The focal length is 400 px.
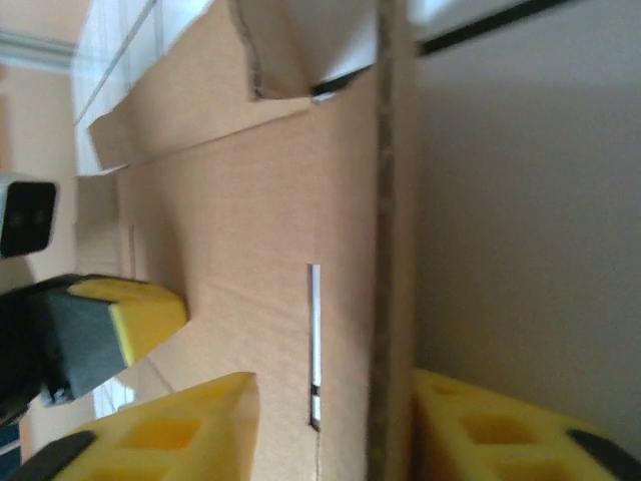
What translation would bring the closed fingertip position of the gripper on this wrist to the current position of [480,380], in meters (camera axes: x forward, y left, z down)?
(-0.006, -0.033, -0.005)

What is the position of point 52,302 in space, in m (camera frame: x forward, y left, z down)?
(0.203, 0.139, 0.030)

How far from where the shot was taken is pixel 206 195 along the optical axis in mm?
200

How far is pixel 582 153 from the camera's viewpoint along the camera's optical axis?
0.068 metres

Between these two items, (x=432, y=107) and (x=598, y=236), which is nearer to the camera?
(x=598, y=236)

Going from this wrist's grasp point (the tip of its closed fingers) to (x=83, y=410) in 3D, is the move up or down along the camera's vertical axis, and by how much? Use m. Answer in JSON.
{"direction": "down", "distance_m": 0.270}

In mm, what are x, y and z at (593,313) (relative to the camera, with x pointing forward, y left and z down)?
(68, -48, 12)

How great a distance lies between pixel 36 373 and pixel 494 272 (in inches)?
9.36

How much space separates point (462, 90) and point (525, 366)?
0.059 m

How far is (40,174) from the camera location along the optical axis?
672 mm

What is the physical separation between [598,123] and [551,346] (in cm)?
4.0

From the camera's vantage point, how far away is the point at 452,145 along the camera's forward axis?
8.8 cm

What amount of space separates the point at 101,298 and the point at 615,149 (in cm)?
22.2

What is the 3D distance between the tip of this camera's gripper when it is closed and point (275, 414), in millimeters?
77

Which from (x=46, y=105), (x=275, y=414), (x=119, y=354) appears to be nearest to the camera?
(x=275, y=414)

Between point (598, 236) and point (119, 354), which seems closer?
point (598, 236)

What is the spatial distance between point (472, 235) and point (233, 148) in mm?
116

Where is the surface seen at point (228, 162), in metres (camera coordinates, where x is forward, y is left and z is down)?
(0.176, 0.041, -0.036)

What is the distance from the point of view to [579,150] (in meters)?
0.068

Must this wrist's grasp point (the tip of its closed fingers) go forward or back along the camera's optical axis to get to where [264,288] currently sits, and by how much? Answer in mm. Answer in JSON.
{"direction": "forward", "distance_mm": 64}

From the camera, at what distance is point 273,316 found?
0.153 metres

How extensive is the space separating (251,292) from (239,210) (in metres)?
0.035

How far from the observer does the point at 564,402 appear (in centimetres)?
7.3

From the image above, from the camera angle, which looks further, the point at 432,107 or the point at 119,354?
the point at 119,354

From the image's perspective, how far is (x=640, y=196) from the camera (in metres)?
0.062

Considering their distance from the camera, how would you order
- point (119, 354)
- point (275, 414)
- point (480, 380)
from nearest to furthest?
point (480, 380)
point (275, 414)
point (119, 354)

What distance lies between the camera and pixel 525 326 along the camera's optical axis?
0.078 metres
